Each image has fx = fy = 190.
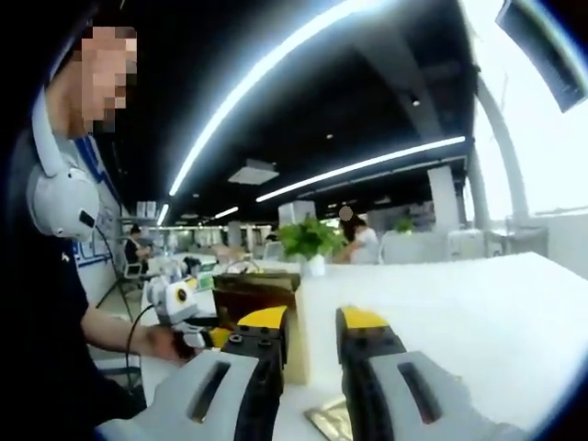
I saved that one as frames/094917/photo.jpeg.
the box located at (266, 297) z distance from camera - 0.2 metres
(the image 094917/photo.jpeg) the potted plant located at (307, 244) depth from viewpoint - 1.0 metres
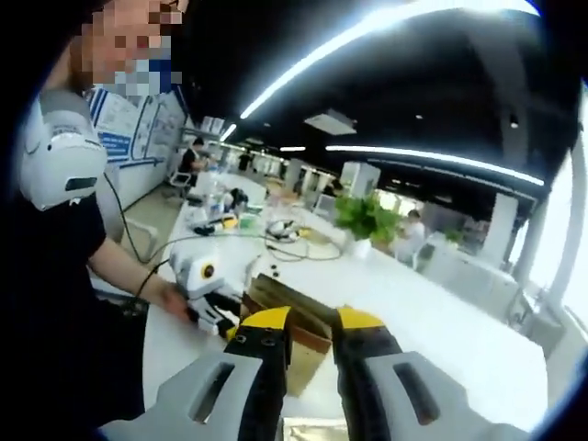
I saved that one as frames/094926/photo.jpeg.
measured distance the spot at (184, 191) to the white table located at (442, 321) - 4.4 metres
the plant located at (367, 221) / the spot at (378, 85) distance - 2.6 metres
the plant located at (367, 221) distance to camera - 0.9 metres
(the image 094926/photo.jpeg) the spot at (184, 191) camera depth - 3.5 metres
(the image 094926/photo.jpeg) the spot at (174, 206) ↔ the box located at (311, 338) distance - 4.2 metres
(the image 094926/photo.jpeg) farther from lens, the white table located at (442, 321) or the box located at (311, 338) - the white table
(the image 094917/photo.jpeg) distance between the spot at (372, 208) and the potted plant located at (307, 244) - 4.7 metres
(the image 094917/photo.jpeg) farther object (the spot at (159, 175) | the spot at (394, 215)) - the spot at (394, 215)
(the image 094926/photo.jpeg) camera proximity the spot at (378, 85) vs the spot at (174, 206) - the spot at (378, 85)
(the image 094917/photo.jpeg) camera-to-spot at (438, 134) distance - 3.1 metres
